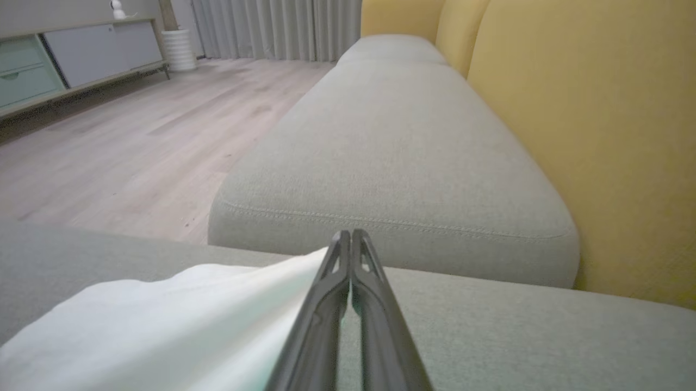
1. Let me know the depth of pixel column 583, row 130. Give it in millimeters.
412 mm
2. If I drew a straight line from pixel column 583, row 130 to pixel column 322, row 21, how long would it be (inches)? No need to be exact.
124 in
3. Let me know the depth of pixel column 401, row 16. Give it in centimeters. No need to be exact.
201 cm
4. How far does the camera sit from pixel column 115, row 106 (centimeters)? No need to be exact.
180 cm
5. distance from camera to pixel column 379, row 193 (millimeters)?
384 mm
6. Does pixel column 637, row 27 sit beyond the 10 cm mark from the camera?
yes
